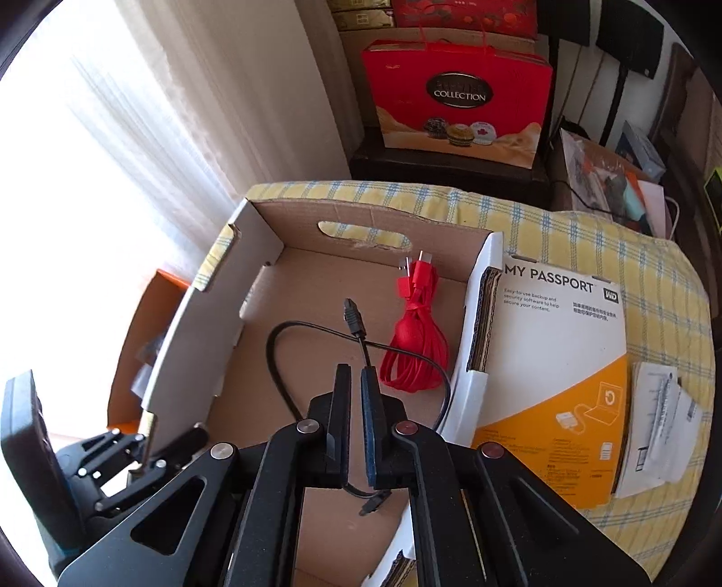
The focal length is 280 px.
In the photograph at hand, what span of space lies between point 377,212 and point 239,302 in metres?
0.13

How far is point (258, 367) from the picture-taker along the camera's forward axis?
19.9cm

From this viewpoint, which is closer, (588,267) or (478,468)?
(478,468)

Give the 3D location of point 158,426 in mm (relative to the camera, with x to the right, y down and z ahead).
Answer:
(-140, 91, 147)

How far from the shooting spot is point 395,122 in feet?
1.54

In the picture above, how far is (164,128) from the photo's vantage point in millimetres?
224

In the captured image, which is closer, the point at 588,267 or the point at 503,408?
the point at 503,408

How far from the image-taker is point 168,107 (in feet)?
0.64

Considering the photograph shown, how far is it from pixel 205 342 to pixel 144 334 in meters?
0.30

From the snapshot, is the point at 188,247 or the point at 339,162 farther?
the point at 339,162

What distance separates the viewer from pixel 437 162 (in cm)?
49.8

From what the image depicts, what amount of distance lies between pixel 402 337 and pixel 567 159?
52.7 cm

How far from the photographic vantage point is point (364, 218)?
17.2cm

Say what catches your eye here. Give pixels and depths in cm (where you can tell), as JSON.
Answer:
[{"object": "white-and-orange drive package", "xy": [560, 352], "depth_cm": 11.9}, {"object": "cardboard box", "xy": [253, 316], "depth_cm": 21.7}, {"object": "red cable", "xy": [417, 342]}, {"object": "black cable", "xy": [315, 325]}, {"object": "worktop", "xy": [667, 289]}]

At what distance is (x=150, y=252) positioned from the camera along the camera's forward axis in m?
0.34

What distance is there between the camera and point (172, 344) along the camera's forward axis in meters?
0.16

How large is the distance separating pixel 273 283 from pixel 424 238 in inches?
5.09

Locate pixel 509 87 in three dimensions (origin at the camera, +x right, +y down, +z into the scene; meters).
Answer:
(0.259, -0.353, 0.307)
